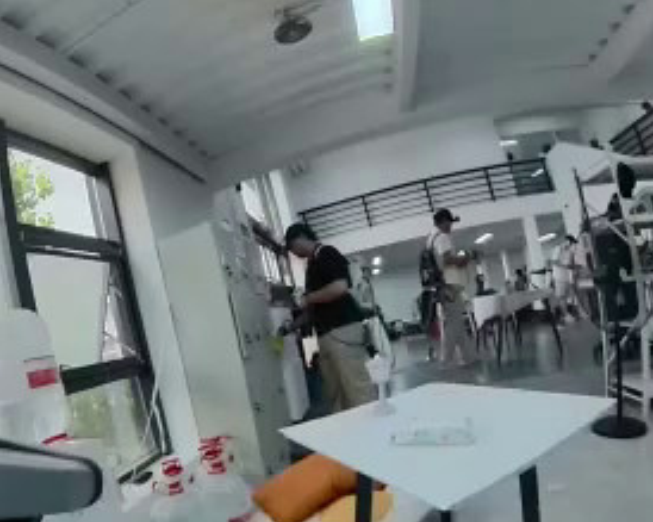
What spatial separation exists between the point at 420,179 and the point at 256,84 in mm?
5338

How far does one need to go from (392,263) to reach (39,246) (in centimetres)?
665.1

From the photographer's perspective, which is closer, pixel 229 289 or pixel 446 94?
pixel 229 289

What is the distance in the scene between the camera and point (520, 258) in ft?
23.166

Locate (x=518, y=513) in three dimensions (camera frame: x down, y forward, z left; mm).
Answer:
(1112, 1496, -1044)

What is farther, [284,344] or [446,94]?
[446,94]

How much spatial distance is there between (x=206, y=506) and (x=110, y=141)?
7.713 feet

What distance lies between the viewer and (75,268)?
1906 millimetres

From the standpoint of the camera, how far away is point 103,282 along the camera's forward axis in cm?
214.8

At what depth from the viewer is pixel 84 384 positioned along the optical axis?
1556mm

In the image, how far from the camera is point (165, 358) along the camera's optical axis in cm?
218.0

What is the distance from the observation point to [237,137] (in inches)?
135.08

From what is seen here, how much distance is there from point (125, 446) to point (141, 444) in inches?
6.97

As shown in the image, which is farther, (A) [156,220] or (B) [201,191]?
(B) [201,191]

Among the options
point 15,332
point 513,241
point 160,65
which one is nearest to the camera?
point 15,332

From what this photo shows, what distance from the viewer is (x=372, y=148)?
307.56 inches

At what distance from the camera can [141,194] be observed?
7.731 ft

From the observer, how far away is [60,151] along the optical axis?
2.009 metres

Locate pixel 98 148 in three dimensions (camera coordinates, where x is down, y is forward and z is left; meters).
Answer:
(-0.872, 2.222, 1.457)

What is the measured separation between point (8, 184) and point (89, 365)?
43.17 inches

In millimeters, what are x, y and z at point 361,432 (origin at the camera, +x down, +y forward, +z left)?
(473, 974, -120)

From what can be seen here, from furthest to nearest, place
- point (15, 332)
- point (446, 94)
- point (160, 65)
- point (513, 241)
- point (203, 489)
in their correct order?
point (513, 241)
point (446, 94)
point (160, 65)
point (203, 489)
point (15, 332)

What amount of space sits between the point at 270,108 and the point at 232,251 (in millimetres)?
1426
